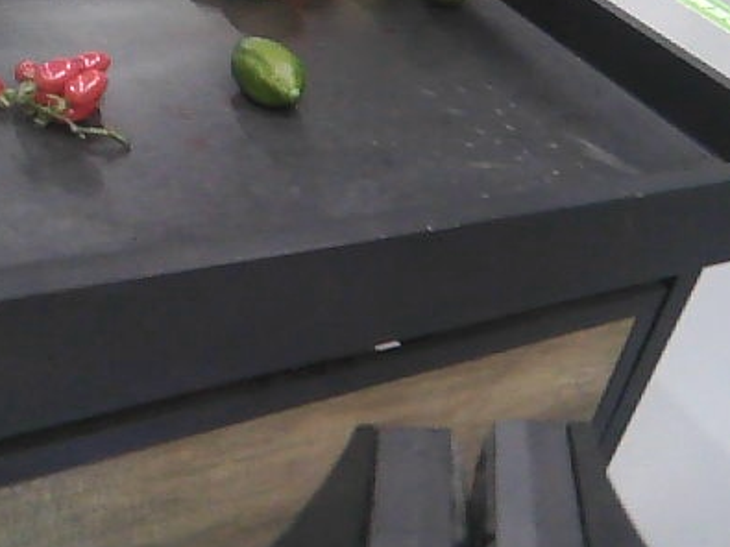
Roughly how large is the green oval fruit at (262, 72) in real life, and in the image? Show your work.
Physical size ≈ 6.3 cm
Edge pixels: (233, 72), (304, 72)
Size in pixels = 304 - 233 = 71 px
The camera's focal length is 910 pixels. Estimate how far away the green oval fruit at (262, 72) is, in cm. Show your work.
Depth = focal length · physical size / size in pixels = 910 · 6.3 / 71 = 80.7 cm
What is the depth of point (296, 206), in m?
0.702
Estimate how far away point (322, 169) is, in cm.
75.6
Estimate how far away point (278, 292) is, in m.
0.549
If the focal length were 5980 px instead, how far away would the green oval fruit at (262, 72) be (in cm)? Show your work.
Depth = focal length · physical size / size in pixels = 5980 · 6.3 / 71 = 530.6 cm
